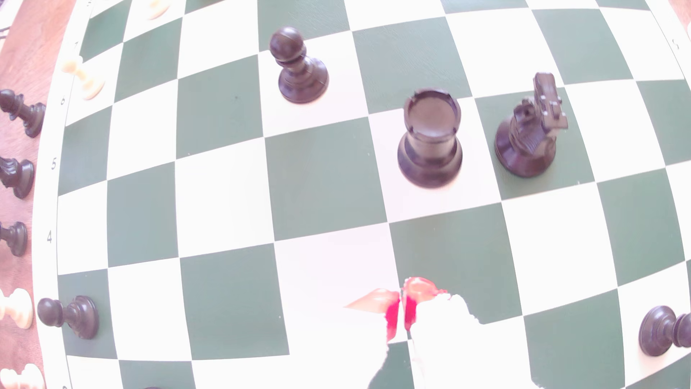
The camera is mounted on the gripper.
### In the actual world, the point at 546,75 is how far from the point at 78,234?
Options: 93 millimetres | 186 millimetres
186 millimetres

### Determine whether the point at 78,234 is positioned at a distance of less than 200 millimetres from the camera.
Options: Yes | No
Yes

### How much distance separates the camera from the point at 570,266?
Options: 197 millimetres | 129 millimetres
129 millimetres

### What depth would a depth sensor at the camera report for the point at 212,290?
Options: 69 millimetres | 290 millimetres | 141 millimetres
141 millimetres

